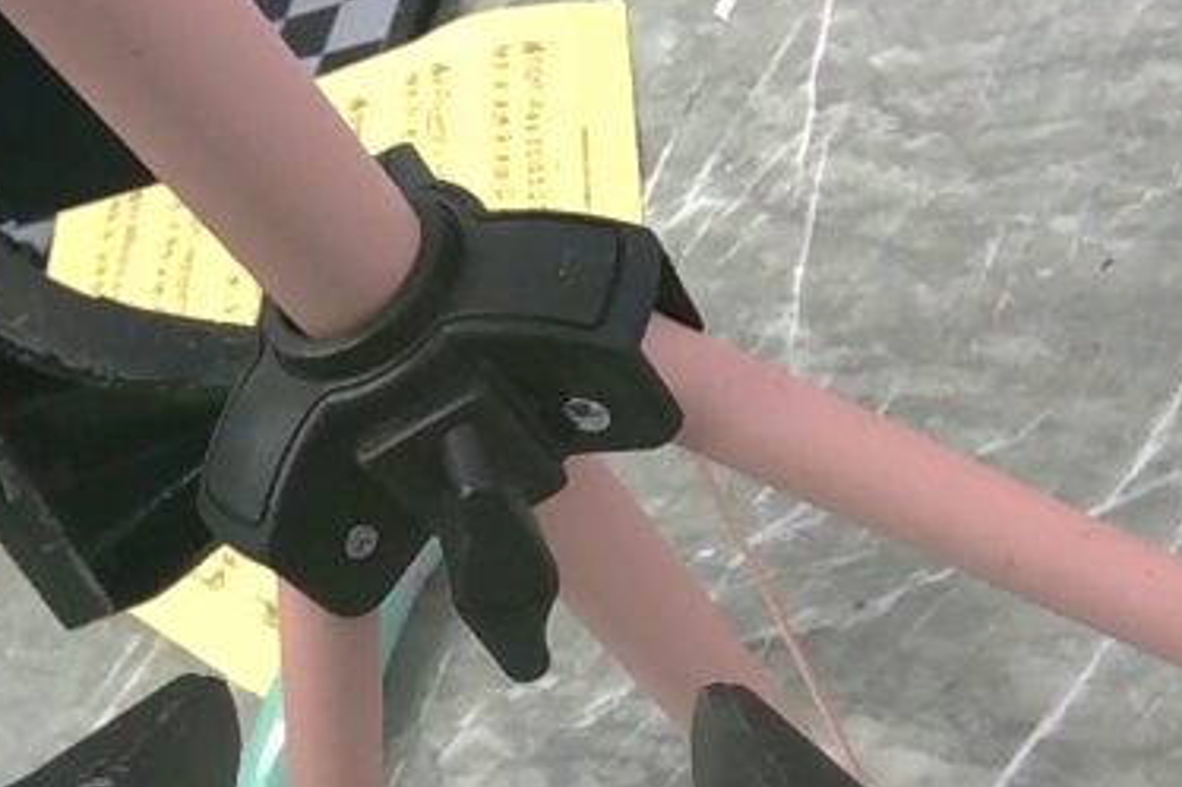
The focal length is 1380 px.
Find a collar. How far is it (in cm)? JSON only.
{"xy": [440, 399], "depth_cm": 15.2}
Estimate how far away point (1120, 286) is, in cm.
41.2
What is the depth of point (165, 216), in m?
0.635
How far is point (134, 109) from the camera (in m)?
0.133
